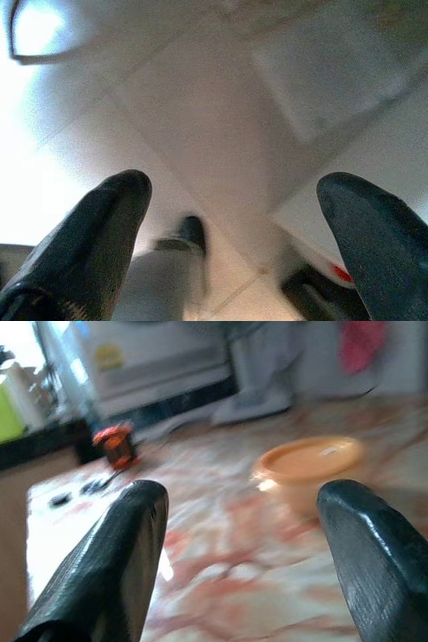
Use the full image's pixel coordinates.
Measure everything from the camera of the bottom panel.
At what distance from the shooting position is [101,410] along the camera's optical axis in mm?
1012

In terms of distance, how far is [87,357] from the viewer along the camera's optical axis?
37.07 inches

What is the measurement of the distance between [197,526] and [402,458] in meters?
0.281

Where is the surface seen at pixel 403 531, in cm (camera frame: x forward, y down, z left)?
(6.6, 1.1, -4.2)

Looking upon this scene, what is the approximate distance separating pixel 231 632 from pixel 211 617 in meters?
0.023

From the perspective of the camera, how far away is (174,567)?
0.305m

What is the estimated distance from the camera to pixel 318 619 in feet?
0.677

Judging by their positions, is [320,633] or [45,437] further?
[45,437]

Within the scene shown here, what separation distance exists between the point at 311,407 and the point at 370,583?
0.784 metres

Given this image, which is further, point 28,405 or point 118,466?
point 28,405

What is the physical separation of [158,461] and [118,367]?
19.27 inches

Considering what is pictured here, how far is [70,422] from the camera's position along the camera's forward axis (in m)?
1.062

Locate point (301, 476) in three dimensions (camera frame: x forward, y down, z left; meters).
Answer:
(0.288, -0.005, -0.084)

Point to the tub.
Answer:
(311,468)

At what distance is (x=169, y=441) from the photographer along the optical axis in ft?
2.725

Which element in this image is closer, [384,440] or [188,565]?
[188,565]

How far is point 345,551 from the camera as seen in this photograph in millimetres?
83

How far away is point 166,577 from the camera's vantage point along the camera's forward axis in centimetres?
29.3
